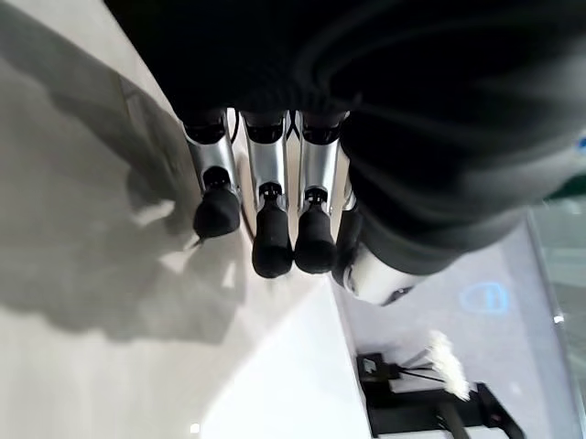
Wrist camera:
**Question:** From the camera's viewpoint, is point (99,351) closer in than point (176,266)?
(a) Yes (b) No
**Answer:** a

**Question:** distance camera point (525,18)
(a) 3.3 centimetres (b) 6.6 centimetres (c) 26.6 centimetres (d) 13.3 centimetres
**Answer:** a

**Question:** Say how far point (37,305) is from point (92,228).
(a) 1.1 centimetres (b) 2.3 centimetres
**Answer:** b

**Question:** depth of point (92,228)
(a) 7.7 centimetres (b) 26.1 centimetres (c) 48.2 centimetres (d) 14.2 centimetres
**Answer:** a

